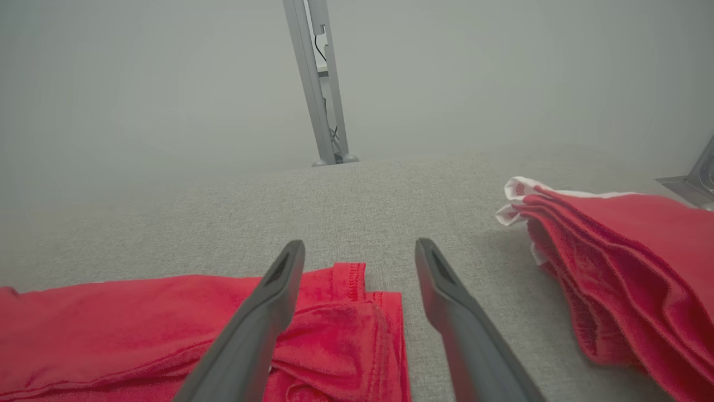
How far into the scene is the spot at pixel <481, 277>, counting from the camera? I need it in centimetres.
About 18.7 cm from the camera.
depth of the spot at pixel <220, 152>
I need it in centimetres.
Around 65.2 cm.
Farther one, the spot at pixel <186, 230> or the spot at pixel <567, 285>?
It's the spot at pixel <186, 230>.
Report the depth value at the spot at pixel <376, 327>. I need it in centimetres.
Depth: 13.5 cm.
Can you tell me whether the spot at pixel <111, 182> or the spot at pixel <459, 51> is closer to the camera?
The spot at pixel <459, 51> sits closer.
